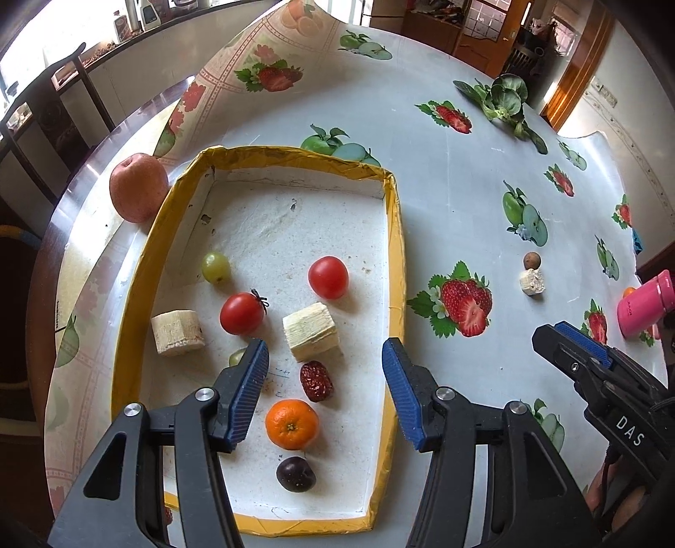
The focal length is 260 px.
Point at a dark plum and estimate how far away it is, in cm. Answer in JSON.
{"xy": [295, 474], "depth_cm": 13.3}
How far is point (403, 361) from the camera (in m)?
0.096
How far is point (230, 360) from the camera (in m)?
0.173
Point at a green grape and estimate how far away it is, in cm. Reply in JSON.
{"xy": [215, 267], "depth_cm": 19.1}
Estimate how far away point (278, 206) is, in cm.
23.9
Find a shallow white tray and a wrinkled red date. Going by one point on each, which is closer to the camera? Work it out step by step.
Shallow white tray: pixel (395, 236), depth ≈ 20.1 cm
Wrinkled red date: pixel (317, 380), depth ≈ 16.5 cm
Depths: 16.5 < 20.1
Closer to the camera: wrinkled red date
